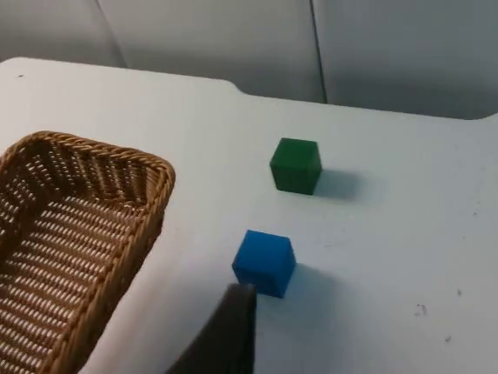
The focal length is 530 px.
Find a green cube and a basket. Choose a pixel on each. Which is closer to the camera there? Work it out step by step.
Green cube: at (295, 166), depth ≈ 64.8 cm
Basket: at (70, 235), depth ≈ 57.9 cm
Comparison: 57.9 < 64.8
Closer: basket
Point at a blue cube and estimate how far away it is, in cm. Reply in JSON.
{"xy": [265, 261], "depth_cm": 55.7}
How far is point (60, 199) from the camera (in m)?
0.62
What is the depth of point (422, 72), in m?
0.78
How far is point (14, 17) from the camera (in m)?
1.05
